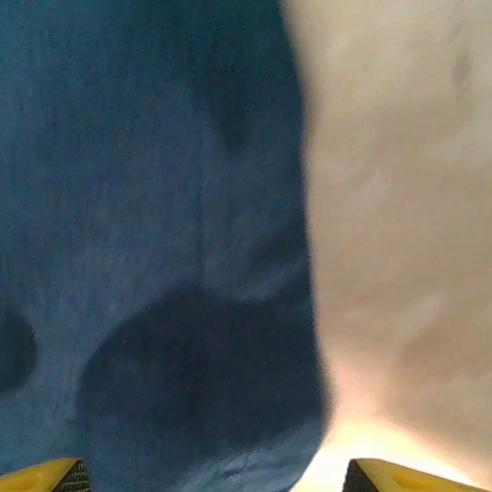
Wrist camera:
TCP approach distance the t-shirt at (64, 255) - 5.2 centimeters
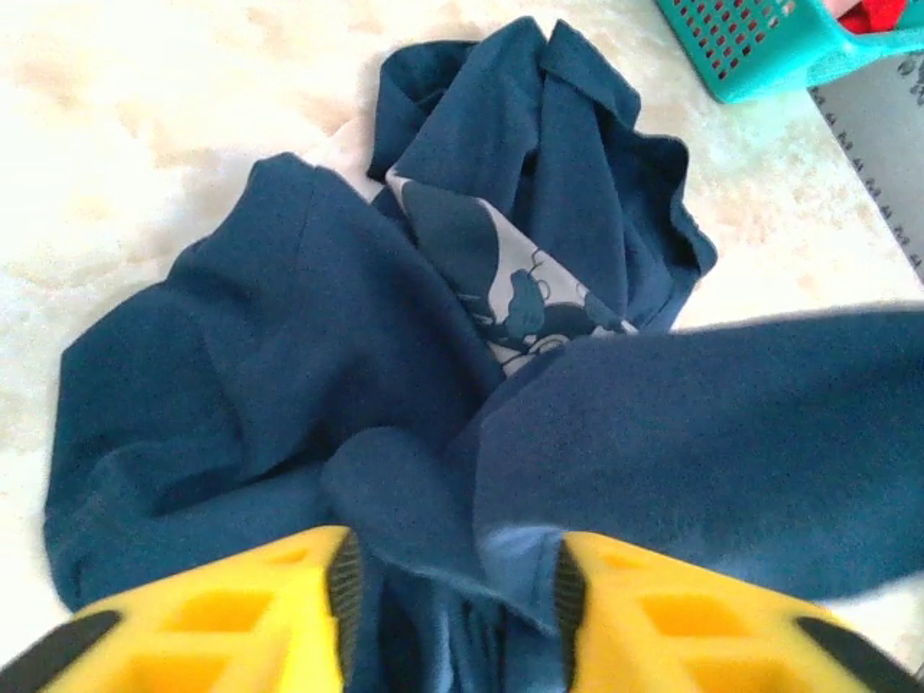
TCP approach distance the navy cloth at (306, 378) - 12.3 centimeters
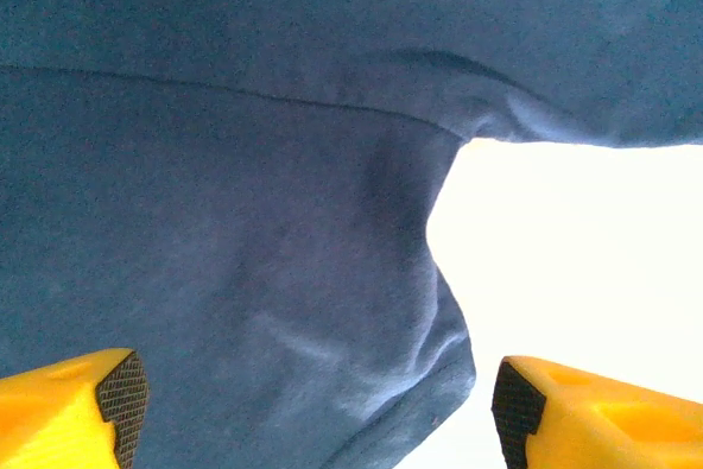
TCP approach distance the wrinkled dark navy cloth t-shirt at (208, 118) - 6.5 centimeters
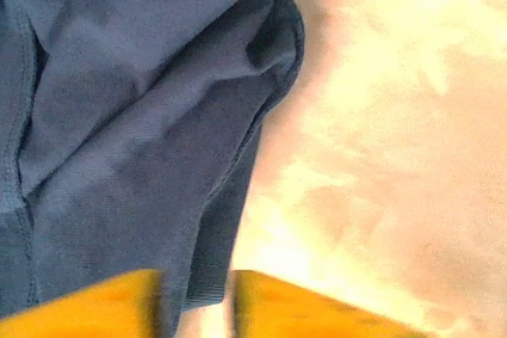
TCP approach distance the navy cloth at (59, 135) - 8.5 centimeters
